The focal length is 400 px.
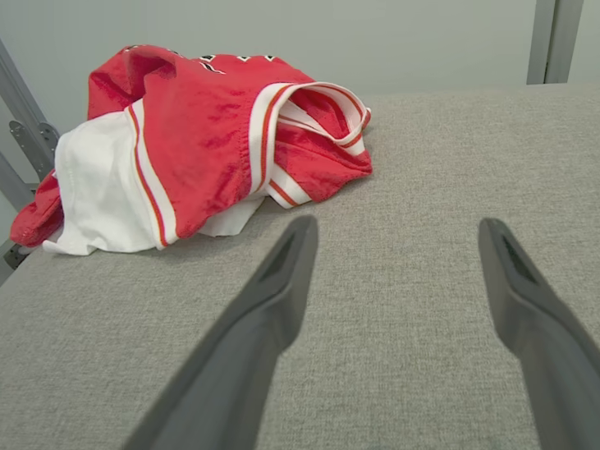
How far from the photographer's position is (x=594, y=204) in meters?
0.217

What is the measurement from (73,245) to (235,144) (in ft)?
0.502

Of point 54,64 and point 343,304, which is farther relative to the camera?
point 54,64

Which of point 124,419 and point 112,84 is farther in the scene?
point 112,84

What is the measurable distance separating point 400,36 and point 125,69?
46.7 cm

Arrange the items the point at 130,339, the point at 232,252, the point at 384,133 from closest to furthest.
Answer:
the point at 130,339
the point at 232,252
the point at 384,133

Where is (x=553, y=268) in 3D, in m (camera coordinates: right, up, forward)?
(0.134, -0.024, 0.193)

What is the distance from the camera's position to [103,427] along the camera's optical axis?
0.205 meters

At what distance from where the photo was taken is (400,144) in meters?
0.319

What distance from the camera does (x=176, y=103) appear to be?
0.887 feet

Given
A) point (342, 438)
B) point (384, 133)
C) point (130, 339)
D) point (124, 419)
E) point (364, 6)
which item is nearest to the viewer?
point (342, 438)

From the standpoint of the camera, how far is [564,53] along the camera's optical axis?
606 millimetres

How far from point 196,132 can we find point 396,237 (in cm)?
13.7

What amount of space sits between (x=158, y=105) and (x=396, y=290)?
201mm

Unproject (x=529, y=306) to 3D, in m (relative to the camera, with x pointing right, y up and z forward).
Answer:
(0.044, -0.016, 0.071)

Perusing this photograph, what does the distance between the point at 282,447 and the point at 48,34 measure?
88.6cm

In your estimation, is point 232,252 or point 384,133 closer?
point 232,252

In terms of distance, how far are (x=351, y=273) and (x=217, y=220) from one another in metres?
0.103

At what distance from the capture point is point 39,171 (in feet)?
3.365

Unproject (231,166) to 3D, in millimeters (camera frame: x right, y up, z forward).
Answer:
(-40, 35, 250)

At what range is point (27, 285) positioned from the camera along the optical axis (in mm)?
311

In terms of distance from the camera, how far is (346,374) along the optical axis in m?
0.188

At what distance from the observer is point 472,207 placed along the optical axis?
24.2 centimetres
